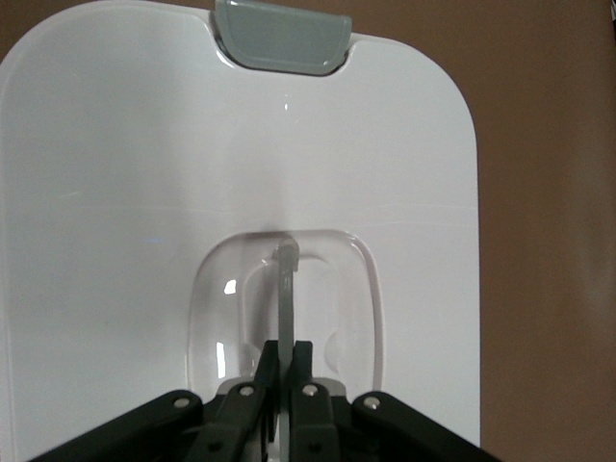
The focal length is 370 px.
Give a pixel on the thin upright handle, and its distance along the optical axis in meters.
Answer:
(287,279), 0.166 meters

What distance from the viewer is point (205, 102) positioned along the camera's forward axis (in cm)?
17.1

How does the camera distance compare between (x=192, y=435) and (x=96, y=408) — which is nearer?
(x=192, y=435)

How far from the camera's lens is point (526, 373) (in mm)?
428

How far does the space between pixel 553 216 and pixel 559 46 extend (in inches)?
8.34

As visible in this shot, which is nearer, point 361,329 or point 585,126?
point 361,329

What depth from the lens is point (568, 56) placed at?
0.463 m

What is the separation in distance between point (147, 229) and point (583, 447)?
566mm

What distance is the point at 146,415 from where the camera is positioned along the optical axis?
105 mm

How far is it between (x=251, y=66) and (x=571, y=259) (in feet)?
1.508

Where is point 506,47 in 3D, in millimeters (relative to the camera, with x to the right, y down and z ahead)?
(229, -219, 432)

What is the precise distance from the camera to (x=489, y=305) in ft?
1.355

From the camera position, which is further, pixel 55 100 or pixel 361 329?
pixel 361 329

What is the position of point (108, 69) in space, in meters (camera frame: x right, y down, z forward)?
(-0.087, -0.071, 0.159)

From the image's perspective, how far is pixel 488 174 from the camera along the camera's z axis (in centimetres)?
41.8

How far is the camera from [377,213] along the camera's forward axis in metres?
0.194

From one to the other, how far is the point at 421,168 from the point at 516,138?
0.303m

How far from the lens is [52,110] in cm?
15.1
